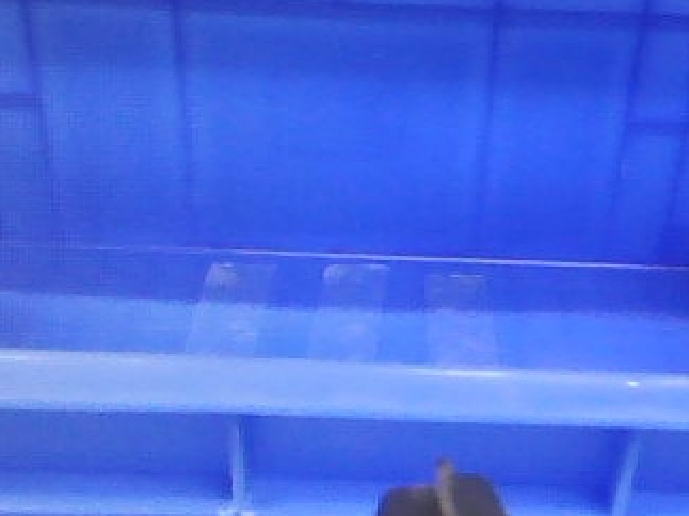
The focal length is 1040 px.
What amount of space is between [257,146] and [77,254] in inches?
3.98

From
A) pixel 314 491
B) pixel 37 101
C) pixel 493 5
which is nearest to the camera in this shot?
pixel 314 491

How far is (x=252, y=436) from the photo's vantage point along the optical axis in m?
0.173

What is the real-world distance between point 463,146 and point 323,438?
12.12 inches

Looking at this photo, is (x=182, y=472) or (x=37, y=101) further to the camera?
(x=37, y=101)

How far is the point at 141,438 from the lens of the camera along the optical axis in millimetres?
175

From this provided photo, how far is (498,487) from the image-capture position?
17.7 cm

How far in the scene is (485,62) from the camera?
445 millimetres

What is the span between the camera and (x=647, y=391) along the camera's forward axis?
162 millimetres

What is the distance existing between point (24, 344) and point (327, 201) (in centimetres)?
14.3

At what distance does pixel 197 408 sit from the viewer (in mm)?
160

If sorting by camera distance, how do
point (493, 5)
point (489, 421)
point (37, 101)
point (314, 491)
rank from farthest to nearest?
point (37, 101), point (493, 5), point (314, 491), point (489, 421)

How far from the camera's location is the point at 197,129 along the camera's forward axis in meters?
0.471

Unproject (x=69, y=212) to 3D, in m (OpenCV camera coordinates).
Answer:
(-0.126, -0.021, 0.497)

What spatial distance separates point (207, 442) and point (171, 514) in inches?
0.61

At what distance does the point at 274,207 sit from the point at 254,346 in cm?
7.7

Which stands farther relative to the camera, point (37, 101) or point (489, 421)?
point (37, 101)

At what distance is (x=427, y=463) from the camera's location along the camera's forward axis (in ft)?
0.577

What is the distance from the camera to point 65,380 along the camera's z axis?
0.536 feet

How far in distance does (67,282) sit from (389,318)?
14.5 cm

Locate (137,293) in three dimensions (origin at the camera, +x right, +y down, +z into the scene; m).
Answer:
(-0.091, 0.016, 0.473)

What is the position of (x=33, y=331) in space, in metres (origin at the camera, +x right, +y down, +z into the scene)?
(-0.129, 0.031, 0.449)

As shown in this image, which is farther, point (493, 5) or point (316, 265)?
point (316, 265)
